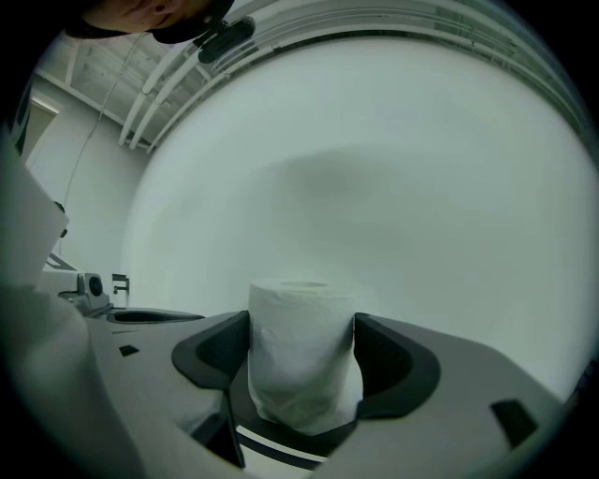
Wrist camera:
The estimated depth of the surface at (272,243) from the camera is 0.190 metres.
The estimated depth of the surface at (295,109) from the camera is 0.247 metres.
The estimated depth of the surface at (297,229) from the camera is 0.182 metres.
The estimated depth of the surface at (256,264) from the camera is 0.192 metres.
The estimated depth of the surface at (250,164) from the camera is 0.245 metres.
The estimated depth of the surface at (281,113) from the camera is 0.259 metres.
